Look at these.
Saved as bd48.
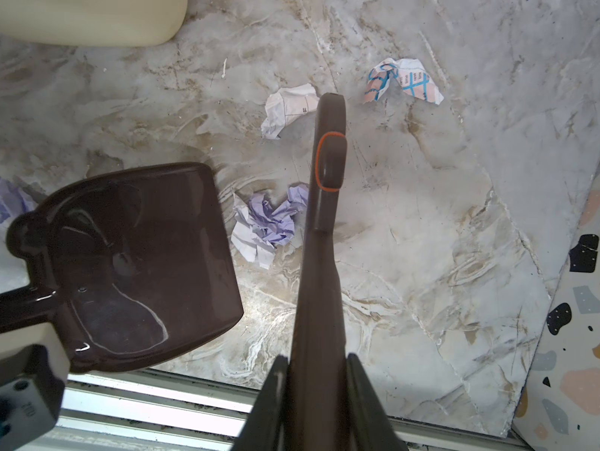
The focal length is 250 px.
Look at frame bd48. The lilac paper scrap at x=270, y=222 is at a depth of 282 mm.
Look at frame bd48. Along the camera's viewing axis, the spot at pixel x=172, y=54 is 258 mm out.
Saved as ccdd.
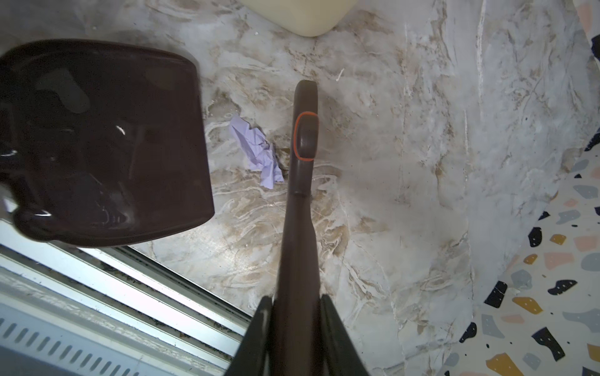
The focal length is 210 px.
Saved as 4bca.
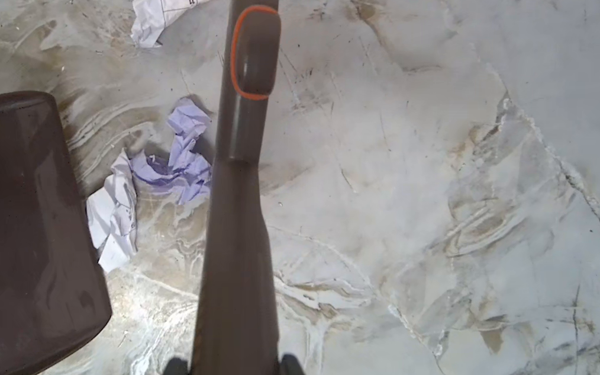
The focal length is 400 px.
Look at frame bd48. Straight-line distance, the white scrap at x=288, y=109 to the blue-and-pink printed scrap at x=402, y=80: 137 mm.
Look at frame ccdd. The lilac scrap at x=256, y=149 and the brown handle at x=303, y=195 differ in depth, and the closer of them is the brown handle.
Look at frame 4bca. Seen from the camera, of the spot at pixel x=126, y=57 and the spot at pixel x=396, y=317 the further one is the spot at pixel x=396, y=317.
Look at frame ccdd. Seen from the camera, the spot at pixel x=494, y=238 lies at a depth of 396 mm.
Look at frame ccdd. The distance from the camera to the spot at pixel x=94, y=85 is 180 mm.
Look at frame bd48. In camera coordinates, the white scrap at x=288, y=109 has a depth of 247 mm.
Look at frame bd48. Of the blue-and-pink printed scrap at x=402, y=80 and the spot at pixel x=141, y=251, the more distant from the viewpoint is the blue-and-pink printed scrap at x=402, y=80.
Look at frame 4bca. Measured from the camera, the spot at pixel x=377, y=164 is 320 mm away.
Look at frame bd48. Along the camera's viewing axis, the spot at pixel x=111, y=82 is 256 mm out.
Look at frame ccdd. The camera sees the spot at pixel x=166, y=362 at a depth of 262 mm.
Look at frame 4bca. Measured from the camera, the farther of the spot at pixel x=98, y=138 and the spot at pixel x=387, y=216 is the spot at pixel x=387, y=216.
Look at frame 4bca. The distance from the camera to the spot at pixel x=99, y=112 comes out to 264 mm.
